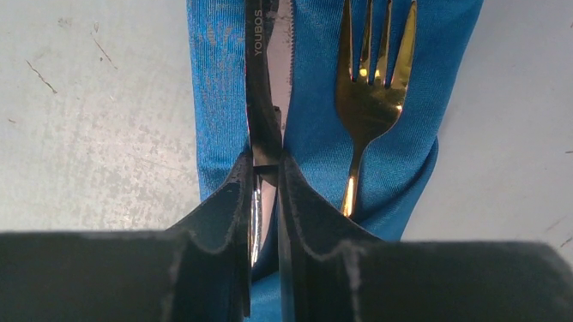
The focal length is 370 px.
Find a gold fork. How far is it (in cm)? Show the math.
Position in the image: (370, 100)
Edge pixels: (337, 104), (402, 109)
Size in pixels = sqrt((402 - 337)**2 + (109 - 104)**2) = 65 px
True size ~ 2.4 cm
Distance from the camera = focal length * true size / size in pixels = 370 * 2.4 / 65 = 13.7 cm
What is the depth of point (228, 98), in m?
0.14
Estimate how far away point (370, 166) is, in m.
0.15
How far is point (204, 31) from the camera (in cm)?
12.6
